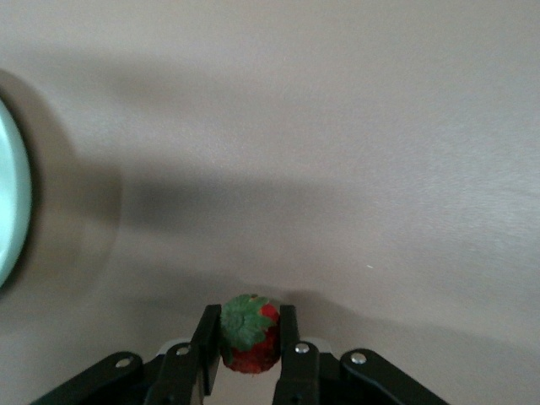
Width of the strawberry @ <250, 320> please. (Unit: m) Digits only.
0.024
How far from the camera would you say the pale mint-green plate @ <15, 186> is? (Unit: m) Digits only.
0.200
